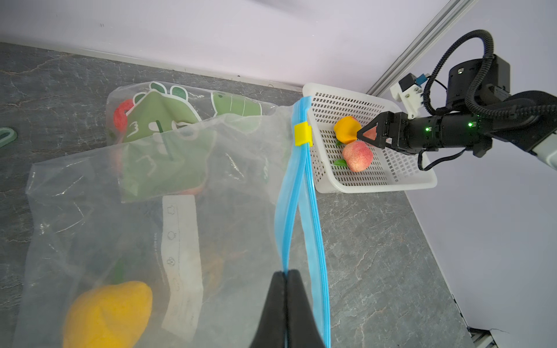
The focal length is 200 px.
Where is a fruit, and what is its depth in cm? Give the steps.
Location: (356, 152)
Edge pixels: (346, 162), (370, 149)
Size in the image = sqrt((370 - 346)^2 + (162 - 149)^2) = 27 px
Actual size: about 6.5 cm
Depth = focal length * actual size / size in the image = 200 * 6.5 / 27 = 48.1 cm
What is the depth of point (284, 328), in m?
0.07
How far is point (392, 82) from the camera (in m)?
0.67
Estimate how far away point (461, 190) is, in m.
0.52
